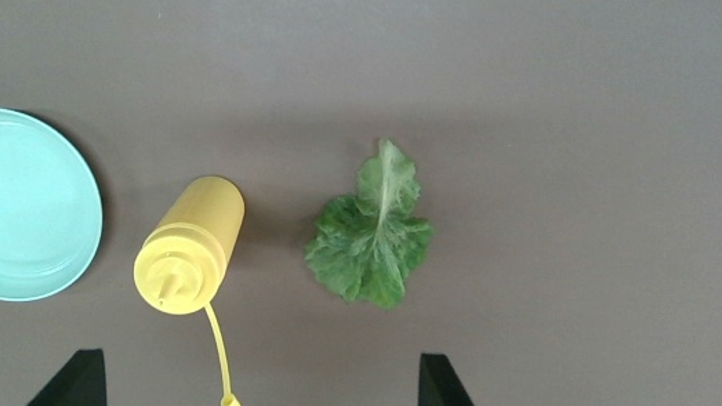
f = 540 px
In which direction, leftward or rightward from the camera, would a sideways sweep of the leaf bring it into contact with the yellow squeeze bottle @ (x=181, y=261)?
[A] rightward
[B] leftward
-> B
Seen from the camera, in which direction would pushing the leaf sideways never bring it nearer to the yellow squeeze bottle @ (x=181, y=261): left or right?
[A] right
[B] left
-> A
